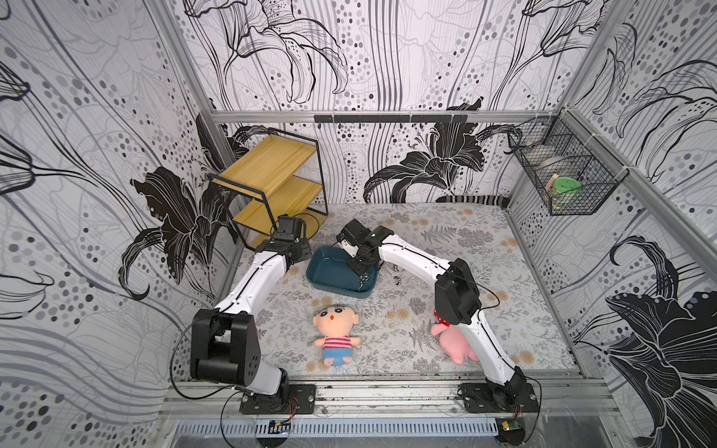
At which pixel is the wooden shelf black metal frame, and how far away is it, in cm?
(270, 180), 82.7 cm
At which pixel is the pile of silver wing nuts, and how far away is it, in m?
(364, 278), 0.987 m
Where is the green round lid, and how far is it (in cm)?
(562, 184), 81.4 cm
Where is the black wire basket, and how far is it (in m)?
(573, 174), 0.828 m
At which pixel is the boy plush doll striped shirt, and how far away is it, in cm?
(335, 322), 81.6 cm
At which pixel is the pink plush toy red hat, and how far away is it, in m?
(454, 340), 0.781 m
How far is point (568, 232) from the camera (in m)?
0.924
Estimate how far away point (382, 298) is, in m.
0.944
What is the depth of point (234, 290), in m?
0.500
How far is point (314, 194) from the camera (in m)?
1.042
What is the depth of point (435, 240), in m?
1.114
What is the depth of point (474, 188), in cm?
121.5
